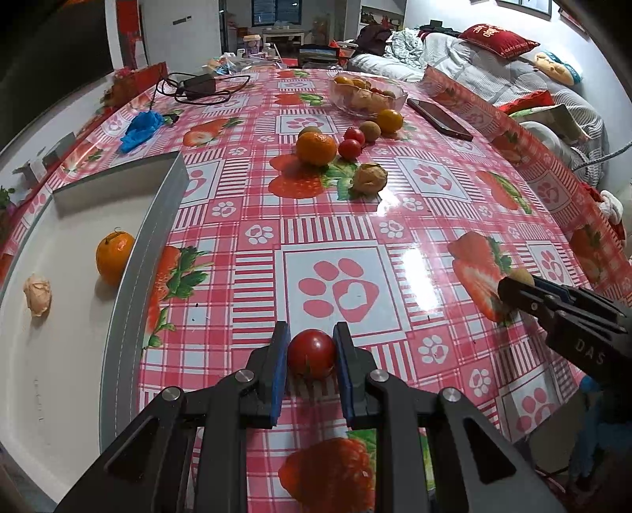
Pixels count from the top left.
Q: I'd like the distance from the camera to pixel (296, 178). (in millimetres)
A: roughly 203 millimeters
Q: Point to a white tray, then give the depth in millimetres. If it isn't there, say None.
A: (130, 252), 110 millimeters
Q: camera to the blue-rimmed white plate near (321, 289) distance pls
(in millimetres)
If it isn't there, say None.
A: None
Q: Find a desk. Give the pixel, then the depth in millimetres. If it isn't there, say None.
A: (434, 205), 194 millimeters
Q: please estimate depth for the red cherry tomato near (311, 353)
(in millimetres)
If it isn't there, say None.
A: roughly 106 millimeters
Q: Which one's further back, pixel (222, 255) or pixel (307, 472)?
A: pixel (222, 255)
